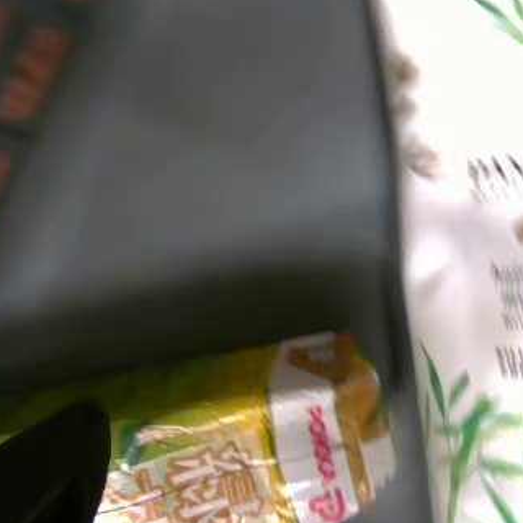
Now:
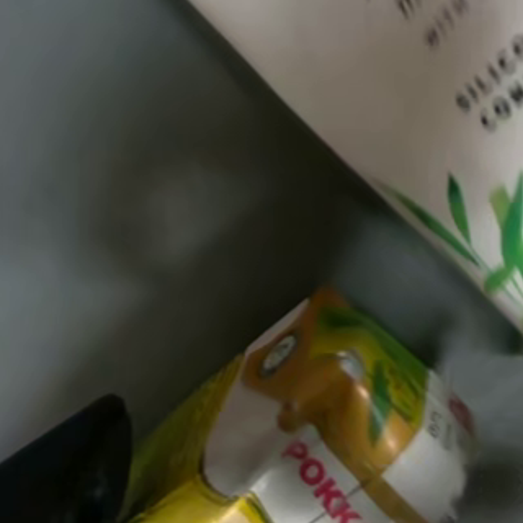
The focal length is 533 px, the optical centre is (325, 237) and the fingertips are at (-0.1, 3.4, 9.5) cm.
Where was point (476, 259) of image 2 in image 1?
[446, 414]
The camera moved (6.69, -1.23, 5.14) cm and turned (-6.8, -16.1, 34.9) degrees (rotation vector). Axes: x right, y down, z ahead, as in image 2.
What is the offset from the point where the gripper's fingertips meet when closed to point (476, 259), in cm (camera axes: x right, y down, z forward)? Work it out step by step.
Match in image 1: (446, 414)
Lens distortion: small
Without the rotation = (446, 414) rotated by (6.8, 16.1, -34.9) degrees = (678, 210)
Disparity in x = 678 - 476 = 202 px
Pixels from centre = 678 - 325 = 353 px
Depth = (focal length * move right - pixels from centre * move ahead) / disparity = (533 * 6.69 - 353 * 5.14) / 202 = (3565.77 - 1814.42) / 202 = 1751.35 / 202 = 8.7 cm
Right of the camera = (x - centre x) * depth / focal length = (476 - 325) * 8.7 / 533 = 2.5 cm
Down from the camera = (y - centre y) * depth / focal length = (259 - 237) * 8.7 / 533 = 0.4 cm
From the fingertips = (right, down, depth) - fingertips = (2.5, 0.4, 8.7) - (-0.1, 3.4, 9.5) = (2.6, -3.0, -0.8) cm
Between the fingers? no
